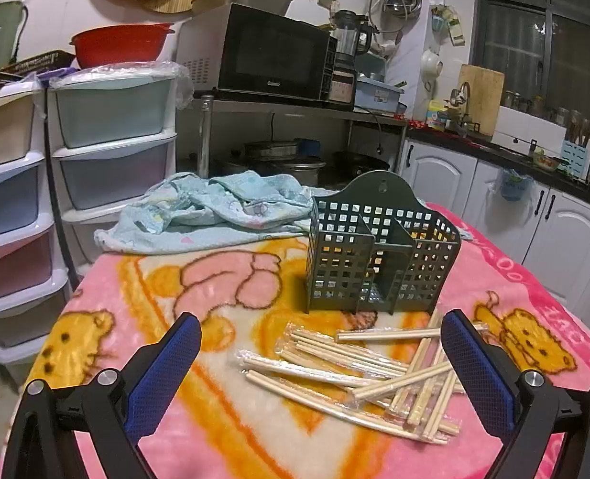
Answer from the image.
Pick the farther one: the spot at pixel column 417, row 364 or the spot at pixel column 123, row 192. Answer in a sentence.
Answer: Measured from the camera, the farther of the spot at pixel column 417, row 364 and the spot at pixel column 123, row 192 is the spot at pixel column 123, row 192.
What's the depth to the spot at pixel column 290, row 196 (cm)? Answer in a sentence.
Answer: The distance between the lens and the spot at pixel column 290, row 196 is 54.8 cm.
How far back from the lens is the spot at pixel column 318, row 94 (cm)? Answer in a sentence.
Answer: The depth of the spot at pixel column 318, row 94 is 90.9 cm.
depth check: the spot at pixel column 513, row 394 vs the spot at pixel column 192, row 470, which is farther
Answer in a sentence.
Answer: Between the spot at pixel column 513, row 394 and the spot at pixel column 192, row 470, the object deeper in the scene is the spot at pixel column 192, row 470.
